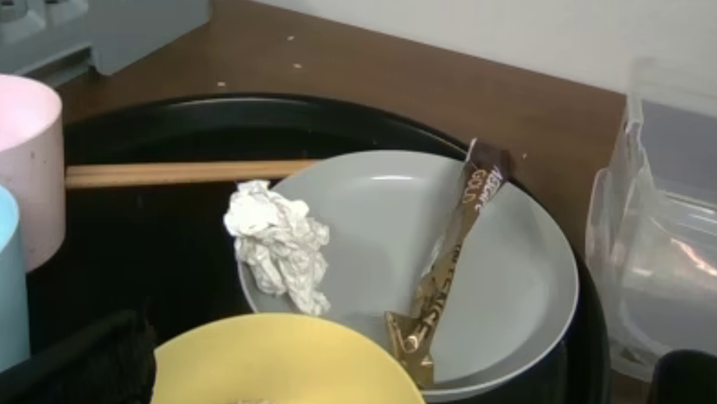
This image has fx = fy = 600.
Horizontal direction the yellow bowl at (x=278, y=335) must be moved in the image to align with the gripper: right.
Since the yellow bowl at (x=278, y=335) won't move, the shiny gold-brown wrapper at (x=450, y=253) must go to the left in the image to meet it.
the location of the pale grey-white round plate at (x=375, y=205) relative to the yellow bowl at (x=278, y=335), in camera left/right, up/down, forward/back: 26 mm to the right, 34 mm up and 143 mm forward
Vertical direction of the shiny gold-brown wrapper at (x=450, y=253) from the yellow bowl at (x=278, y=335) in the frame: up
